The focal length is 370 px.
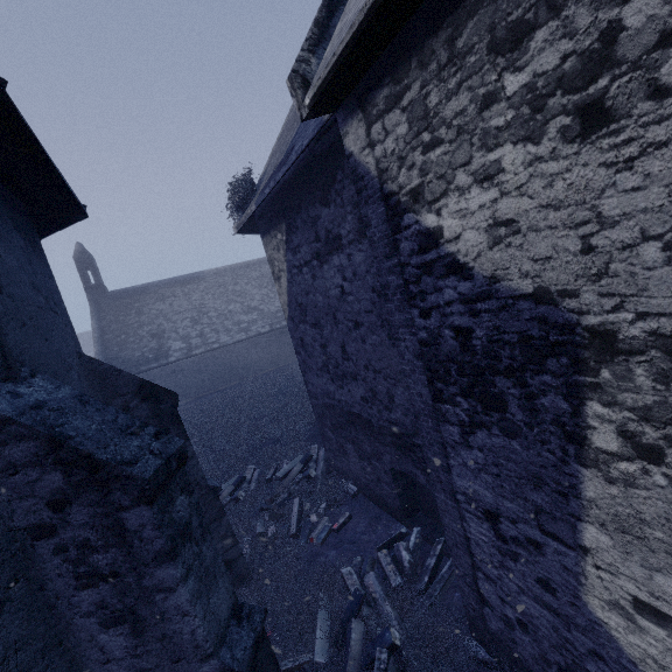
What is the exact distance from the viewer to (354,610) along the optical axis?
542 cm

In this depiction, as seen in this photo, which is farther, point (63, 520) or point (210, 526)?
point (210, 526)

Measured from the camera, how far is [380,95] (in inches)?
130

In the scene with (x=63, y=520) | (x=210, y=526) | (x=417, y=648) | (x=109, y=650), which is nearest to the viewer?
(x=63, y=520)

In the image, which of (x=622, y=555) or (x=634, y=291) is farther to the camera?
(x=622, y=555)

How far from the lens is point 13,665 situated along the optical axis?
2.87m

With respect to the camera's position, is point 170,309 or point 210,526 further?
point 170,309

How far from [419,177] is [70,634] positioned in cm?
478

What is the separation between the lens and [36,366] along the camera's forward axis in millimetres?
3736

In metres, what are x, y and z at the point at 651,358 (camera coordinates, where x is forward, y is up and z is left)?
(2.03, -0.13, -1.77)

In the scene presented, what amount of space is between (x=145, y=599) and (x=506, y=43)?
476cm

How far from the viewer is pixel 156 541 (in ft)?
10.0

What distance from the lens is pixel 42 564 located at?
3031 millimetres

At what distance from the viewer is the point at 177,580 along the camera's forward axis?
3100 millimetres

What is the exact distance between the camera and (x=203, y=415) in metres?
20.1

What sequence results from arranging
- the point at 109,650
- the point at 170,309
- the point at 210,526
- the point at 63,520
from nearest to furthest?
1. the point at 63,520
2. the point at 109,650
3. the point at 210,526
4. the point at 170,309

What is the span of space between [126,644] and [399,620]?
11.6 ft

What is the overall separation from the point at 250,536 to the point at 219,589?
5.31 meters

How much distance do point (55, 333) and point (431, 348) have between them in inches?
180

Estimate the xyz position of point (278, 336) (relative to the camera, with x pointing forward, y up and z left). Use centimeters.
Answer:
(2959, -3, 451)

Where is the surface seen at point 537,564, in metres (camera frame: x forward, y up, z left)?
(3.37, -2.09, -1.85)

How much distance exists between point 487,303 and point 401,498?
225 inches

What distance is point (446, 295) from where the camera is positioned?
335 cm
